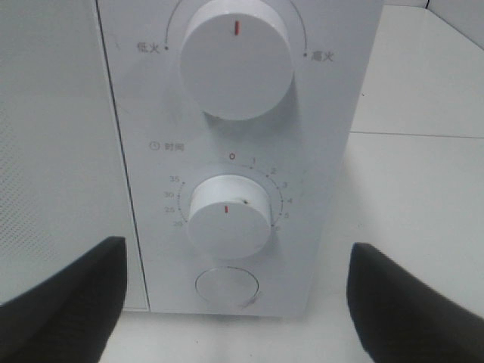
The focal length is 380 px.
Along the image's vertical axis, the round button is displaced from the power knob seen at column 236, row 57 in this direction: down.
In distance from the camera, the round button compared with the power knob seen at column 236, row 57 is farther.
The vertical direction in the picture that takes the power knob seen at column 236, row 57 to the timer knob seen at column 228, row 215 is down.
